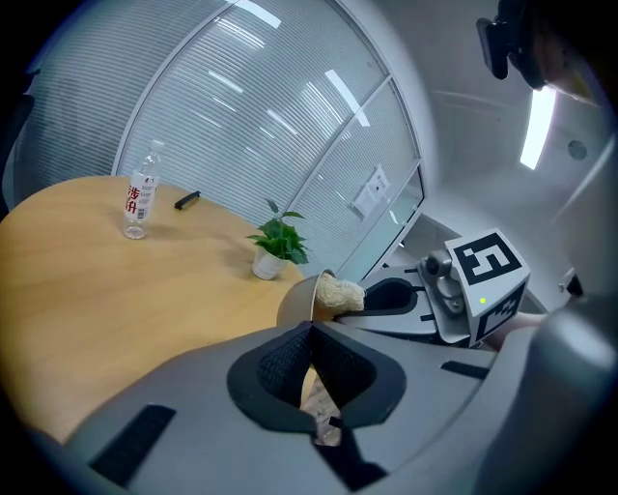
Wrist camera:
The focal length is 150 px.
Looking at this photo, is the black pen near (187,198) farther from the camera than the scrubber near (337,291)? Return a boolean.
True
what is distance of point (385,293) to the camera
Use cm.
17 centimetres
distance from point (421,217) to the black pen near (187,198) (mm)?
2709 millimetres
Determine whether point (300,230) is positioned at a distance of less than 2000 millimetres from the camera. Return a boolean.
True
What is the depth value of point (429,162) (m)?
1.35 metres
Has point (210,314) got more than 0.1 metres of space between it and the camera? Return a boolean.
True
